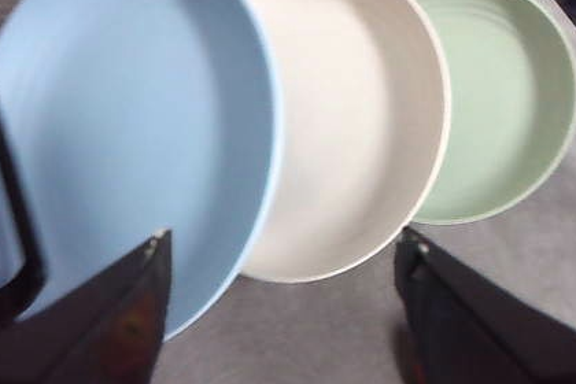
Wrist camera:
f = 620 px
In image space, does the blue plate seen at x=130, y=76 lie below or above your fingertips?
above
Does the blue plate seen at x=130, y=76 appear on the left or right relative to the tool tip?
left
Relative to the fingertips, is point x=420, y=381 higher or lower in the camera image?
lower
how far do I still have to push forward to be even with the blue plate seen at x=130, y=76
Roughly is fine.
203 millimetres
